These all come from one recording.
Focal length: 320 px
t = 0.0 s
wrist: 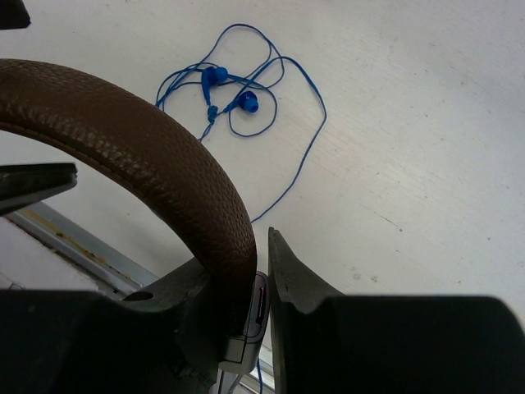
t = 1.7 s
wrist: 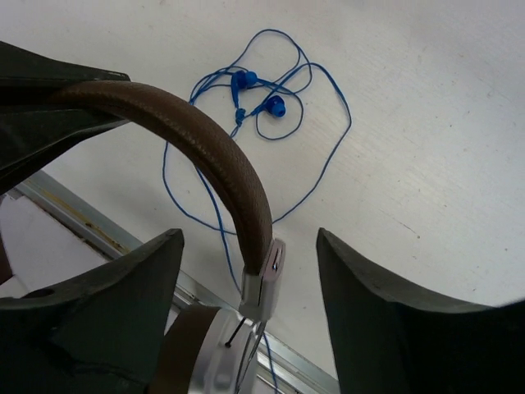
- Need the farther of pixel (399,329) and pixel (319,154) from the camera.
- Pixel (319,154)
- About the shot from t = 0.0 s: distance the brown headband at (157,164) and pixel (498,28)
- 0.309 metres
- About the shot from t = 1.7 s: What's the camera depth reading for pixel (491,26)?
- 0.260 metres
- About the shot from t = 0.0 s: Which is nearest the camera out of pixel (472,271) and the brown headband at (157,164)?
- The brown headband at (157,164)
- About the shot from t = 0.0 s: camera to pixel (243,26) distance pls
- 0.276 metres
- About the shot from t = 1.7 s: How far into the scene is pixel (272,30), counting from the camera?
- 0.280 metres
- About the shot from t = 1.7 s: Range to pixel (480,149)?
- 0.270 metres
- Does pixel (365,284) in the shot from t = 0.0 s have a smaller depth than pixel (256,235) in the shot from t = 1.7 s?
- No
